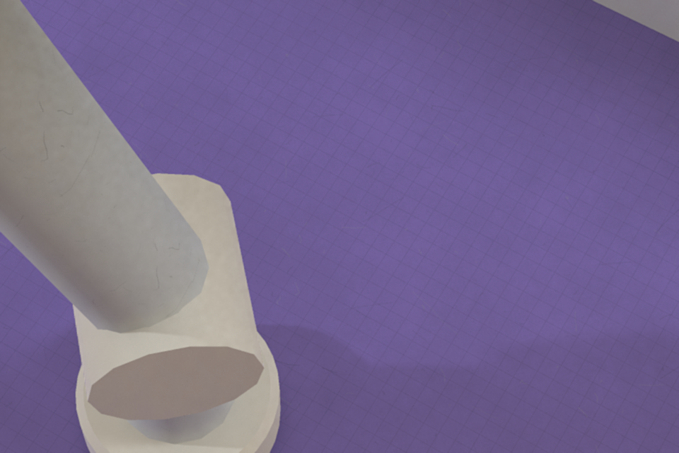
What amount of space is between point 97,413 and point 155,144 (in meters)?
0.168

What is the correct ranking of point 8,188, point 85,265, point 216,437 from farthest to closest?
point 216,437 > point 85,265 > point 8,188

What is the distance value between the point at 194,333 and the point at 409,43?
12.28 inches

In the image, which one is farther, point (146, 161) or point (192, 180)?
point (146, 161)

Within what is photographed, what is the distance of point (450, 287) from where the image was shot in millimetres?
901

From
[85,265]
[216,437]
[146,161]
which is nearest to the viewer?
[85,265]

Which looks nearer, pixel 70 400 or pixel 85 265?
pixel 85 265

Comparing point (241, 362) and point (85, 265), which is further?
point (241, 362)

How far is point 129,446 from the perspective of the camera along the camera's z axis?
0.824 m

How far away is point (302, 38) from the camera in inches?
38.08

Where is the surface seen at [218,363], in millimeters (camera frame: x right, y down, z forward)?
(-48, 55, 722)

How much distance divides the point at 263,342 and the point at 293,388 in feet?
0.120

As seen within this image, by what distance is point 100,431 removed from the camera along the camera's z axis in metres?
0.827

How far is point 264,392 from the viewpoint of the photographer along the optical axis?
2.745 ft

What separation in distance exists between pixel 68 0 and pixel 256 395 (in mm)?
268

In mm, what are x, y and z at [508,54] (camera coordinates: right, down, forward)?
(91, -92, 964)

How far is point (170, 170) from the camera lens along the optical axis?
3.050 ft

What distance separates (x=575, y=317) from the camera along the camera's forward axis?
0.895m

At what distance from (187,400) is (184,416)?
0.163 ft

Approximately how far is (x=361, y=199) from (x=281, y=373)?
104 millimetres

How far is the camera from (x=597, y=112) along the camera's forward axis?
94.8 cm

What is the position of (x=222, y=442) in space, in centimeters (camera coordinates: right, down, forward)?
(-5.4, 9.9, 82.5)

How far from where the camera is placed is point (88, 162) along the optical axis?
0.604m
